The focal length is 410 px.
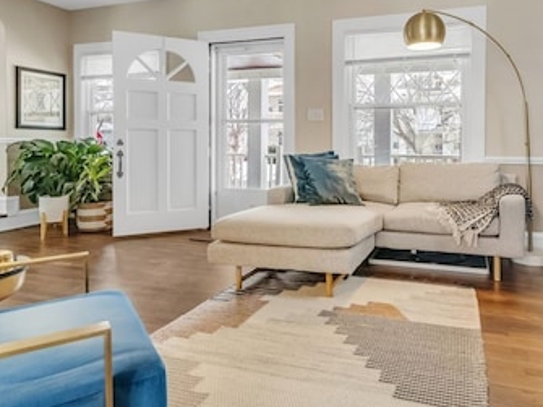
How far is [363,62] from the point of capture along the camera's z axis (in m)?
3.81

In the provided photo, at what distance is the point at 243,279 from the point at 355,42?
2.48 meters

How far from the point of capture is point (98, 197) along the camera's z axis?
495cm

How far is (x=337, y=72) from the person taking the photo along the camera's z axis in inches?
152

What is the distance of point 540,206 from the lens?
3.26 m

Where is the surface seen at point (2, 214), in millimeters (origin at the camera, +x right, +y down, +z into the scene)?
(-2902, 71, 5134)

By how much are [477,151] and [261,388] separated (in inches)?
110

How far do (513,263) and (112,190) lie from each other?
157 inches

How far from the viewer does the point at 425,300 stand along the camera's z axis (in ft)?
8.13

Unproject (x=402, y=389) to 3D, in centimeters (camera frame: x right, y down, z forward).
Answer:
(53, 72, 163)

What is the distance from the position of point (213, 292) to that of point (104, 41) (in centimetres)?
386

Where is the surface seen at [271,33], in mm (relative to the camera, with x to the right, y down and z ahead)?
(22, -1790, 4152)

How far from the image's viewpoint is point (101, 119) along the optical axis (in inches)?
215

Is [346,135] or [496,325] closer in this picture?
[496,325]

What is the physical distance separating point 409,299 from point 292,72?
2.58m

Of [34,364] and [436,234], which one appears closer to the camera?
[34,364]

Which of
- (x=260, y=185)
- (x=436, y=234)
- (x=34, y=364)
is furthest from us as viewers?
(x=260, y=185)

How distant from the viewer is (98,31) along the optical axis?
17.1 ft

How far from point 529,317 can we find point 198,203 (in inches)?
135

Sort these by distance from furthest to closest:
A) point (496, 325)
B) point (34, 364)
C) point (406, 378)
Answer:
point (496, 325) → point (406, 378) → point (34, 364)

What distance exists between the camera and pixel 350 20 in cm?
373

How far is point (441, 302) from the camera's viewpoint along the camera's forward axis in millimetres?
2433

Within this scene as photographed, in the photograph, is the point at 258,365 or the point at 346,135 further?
the point at 346,135
